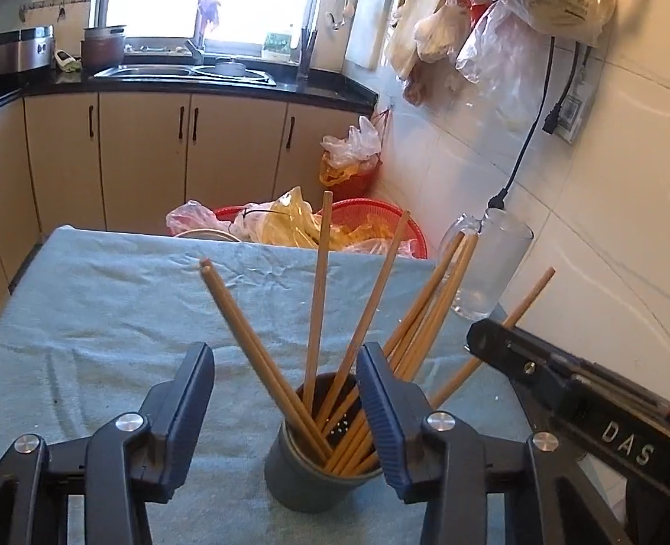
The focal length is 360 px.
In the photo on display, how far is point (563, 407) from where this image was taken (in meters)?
0.099

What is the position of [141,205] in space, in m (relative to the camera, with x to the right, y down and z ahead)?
(-0.797, -0.276, 1.340)

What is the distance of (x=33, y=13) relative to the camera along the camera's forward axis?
982 millimetres

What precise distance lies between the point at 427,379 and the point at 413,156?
818 mm

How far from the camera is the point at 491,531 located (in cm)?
25.7

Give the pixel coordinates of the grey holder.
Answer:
(316, 461)

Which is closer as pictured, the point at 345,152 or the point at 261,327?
the point at 261,327

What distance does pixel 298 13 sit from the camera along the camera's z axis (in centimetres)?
151.5

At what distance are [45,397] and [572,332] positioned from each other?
722mm

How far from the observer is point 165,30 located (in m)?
1.401

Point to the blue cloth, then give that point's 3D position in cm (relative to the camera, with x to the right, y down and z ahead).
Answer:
[100, 325], at (-24.4, 5.9, 32.3)

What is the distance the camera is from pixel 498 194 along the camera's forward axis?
2.207 ft

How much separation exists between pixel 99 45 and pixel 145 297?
1500 mm

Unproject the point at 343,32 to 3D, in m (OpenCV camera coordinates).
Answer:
(0.081, -1.173, 1.511)

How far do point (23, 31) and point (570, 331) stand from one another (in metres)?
1.830

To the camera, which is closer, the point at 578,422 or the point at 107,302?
the point at 578,422

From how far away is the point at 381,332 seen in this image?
1.446 ft

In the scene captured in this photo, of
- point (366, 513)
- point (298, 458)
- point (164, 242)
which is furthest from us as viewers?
point (164, 242)

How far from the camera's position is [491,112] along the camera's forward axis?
28.07 inches
